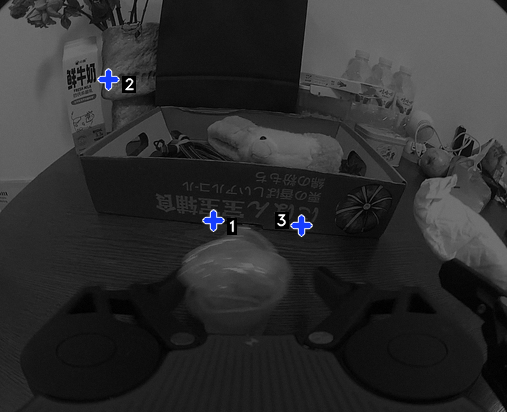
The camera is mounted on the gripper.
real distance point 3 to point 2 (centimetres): 41.7
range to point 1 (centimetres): 23.0
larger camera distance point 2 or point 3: point 2
